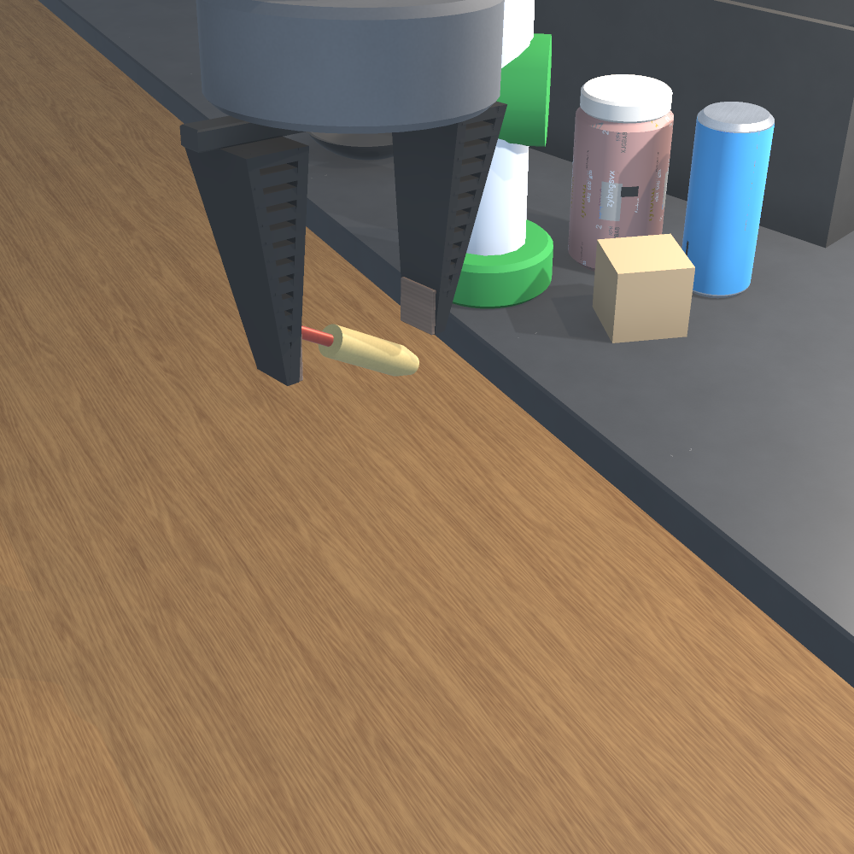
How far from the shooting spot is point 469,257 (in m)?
0.89

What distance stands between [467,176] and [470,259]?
0.51 meters

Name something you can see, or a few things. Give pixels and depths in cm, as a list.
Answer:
- can (726, 195): 85.9 cm
- cube (642, 288): 83.5 cm

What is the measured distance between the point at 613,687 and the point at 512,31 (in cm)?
85.2

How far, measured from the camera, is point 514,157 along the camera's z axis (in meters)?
0.86

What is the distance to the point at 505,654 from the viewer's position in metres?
1.47

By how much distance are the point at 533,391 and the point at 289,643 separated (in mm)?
768

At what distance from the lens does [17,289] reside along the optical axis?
7.434ft

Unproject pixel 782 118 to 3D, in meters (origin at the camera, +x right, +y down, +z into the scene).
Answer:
(0.278, -0.241, 0.955)

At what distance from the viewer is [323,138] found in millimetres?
1158

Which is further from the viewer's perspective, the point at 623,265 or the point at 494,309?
the point at 494,309

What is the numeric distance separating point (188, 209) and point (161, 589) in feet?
3.90

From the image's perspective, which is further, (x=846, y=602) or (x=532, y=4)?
(x=532, y=4)

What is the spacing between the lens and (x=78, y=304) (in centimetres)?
221.3

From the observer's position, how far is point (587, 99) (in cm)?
88.1

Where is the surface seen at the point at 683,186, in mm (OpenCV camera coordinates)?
(220, -206, 1050)

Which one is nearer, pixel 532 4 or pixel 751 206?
pixel 532 4

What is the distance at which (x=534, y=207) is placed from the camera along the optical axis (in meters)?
1.05
